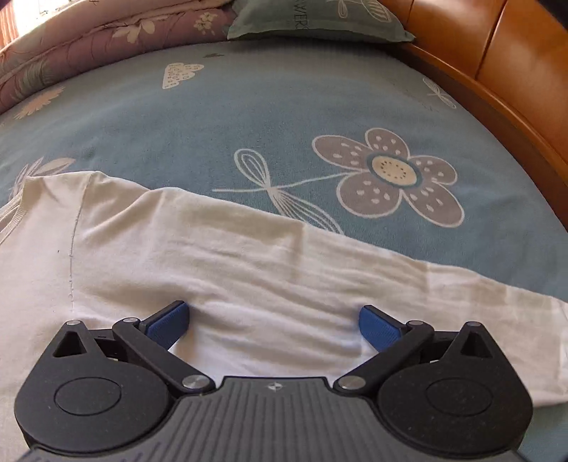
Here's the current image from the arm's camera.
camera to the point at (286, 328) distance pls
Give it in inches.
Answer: It's about 5.2 in away.
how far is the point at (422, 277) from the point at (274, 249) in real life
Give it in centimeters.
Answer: Around 10.0 cm.
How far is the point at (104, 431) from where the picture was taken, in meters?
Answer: I'd say 0.033 m.
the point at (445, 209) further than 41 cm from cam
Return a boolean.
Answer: False
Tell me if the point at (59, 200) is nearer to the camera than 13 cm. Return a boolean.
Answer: False
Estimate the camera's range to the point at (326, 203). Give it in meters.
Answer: About 0.196 m.
